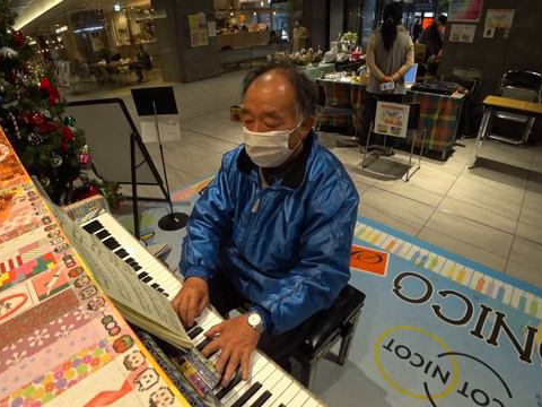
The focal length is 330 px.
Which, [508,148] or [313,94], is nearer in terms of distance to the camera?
[313,94]

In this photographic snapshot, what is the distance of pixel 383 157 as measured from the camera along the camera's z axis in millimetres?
4771

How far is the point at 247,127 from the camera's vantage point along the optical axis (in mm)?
1300

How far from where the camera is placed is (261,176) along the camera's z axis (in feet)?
4.67

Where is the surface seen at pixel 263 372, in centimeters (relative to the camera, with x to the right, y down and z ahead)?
(-3, 51, 100)

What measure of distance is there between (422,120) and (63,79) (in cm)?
433

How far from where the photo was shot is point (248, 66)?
12.4 meters

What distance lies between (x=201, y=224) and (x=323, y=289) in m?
0.62

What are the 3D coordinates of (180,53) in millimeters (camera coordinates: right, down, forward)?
(-2692, -4399, 9556)

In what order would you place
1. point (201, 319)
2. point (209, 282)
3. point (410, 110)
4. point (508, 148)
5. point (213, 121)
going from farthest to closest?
point (213, 121) → point (508, 148) → point (410, 110) → point (209, 282) → point (201, 319)

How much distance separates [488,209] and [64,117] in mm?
4141

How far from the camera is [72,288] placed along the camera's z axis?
0.70 m

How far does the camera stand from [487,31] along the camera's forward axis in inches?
208

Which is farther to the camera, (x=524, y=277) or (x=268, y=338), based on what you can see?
(x=524, y=277)

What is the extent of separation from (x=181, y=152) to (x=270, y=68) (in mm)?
4005

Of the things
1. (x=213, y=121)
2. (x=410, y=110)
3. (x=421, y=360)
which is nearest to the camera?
(x=421, y=360)

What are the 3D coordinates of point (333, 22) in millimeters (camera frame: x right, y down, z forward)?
(2120, -6270, 11764)

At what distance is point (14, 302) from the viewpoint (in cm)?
67

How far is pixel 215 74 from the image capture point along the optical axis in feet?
34.5

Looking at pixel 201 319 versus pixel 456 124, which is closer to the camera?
pixel 201 319

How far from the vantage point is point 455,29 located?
5530 millimetres

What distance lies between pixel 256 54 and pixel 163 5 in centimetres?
456

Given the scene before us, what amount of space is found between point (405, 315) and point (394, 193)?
6.01 ft
